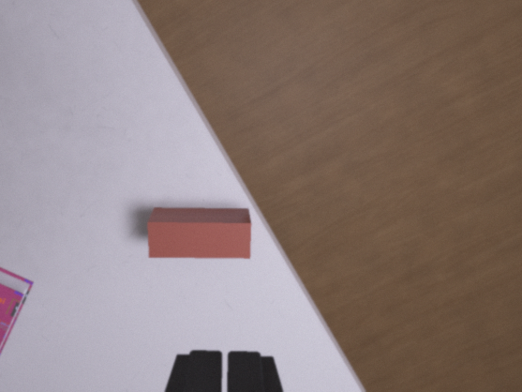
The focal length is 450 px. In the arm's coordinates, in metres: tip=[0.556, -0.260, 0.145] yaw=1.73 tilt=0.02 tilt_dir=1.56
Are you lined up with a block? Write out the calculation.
Block: pixel (200, 233)
Going straight down, the gripper lands at: (222, 179)
Offset right in the image ≈ -0.012 m
Offset up in the image ≈ -0.024 m
Image right, in the arm's axes = (cos(yaw), sin(yaw)) = (cos(1.73), sin(1.73)) = (-0.159, 0.987)
Image up, in the arm's axes = (-sin(yaw), cos(yaw)) = (-0.987, -0.159)
Move = offset right × image right + offset up × image up = -0.012 × (-0.159, 0.987) + (-0.024) × (-0.987, -0.159) = (0.026, -0.008) m
Goal = tip + move = (0.556, -0.260) + (0.026, -0.008) = (0.582, -0.268) m
Distance to move = √(0.026² + (-0.008)²) = 0.027 m
Lined up (within 0.02 m)? 0.027 ≥ 0.02, so no
